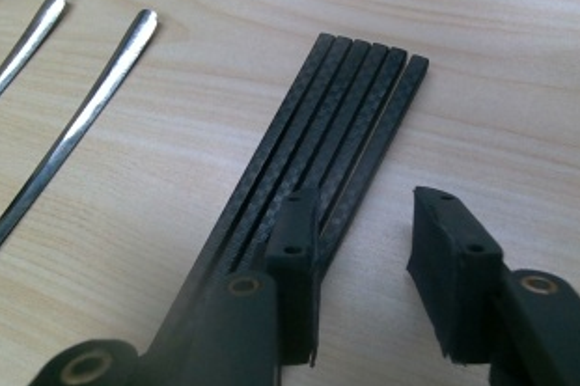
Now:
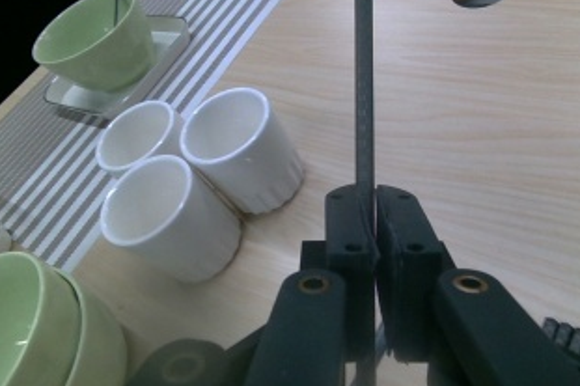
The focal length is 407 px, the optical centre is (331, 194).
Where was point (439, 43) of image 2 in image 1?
out of view
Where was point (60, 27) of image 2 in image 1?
out of view
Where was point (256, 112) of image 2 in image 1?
out of view
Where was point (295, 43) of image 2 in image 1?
out of view
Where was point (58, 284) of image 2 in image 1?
out of view
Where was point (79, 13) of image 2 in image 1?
out of view
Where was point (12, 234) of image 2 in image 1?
out of view
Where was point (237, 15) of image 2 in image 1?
out of view
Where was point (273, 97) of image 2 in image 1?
out of view
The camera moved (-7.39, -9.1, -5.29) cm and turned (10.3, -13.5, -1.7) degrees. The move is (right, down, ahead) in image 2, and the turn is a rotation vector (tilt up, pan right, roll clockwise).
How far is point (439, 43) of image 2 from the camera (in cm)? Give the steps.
In image 1: out of view, so can't triangulate
Estimated depth ≈ 33.5 cm
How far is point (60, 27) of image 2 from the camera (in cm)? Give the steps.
In image 1: out of view, so can't triangulate
Estimated depth ≈ 44.8 cm
